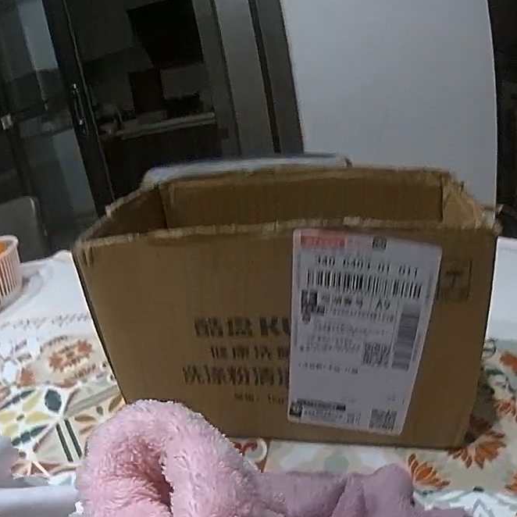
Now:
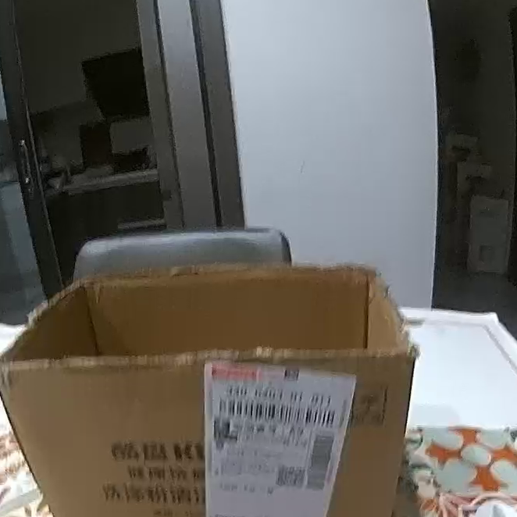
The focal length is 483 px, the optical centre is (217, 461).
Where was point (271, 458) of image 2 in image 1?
[357, 334]
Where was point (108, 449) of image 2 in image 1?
[192, 325]
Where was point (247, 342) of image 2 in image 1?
hidden
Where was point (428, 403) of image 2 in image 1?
[500, 318]
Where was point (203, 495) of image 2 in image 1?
[286, 376]
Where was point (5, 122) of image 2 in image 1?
[53, 69]
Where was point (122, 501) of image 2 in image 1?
[202, 384]
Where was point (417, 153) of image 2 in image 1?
[476, 94]
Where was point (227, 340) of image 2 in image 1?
hidden
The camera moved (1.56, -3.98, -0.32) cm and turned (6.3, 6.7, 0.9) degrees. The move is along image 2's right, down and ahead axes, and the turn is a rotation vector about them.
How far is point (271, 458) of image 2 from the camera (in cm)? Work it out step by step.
In image 1: (357, 334)
Lens distortion: too large to triangulate
Depth by eye ≈ 25.9 cm
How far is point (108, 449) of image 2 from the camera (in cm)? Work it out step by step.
In image 1: (192, 325)
Lens distortion: small
Corrected for the turn = (192, 325) rotated by (-6.3, -6.7, -0.9) degrees = (134, 380)
Shift in y = 380 - 449 = -69 px
Pixels from centre = 380 - 461 = -81 px
Depth = (focal length * move down - pixels from centre * move ahead) / shift = (483 * (-3.98) - (-81) * (-0.32)) / (-69) = (-1922.34 - 25.92) / (-69) = -1948.26 / (-69) = 28.2 cm
